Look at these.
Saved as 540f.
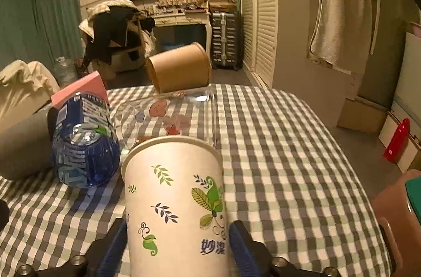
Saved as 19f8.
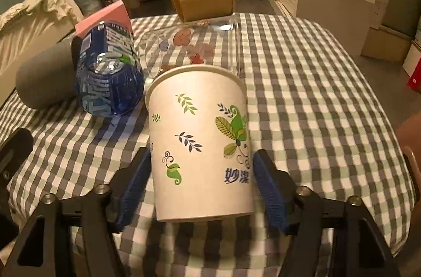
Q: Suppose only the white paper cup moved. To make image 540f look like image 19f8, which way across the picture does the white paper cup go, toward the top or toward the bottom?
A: toward the top
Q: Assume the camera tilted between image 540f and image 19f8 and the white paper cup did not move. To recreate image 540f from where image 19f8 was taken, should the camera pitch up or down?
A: up
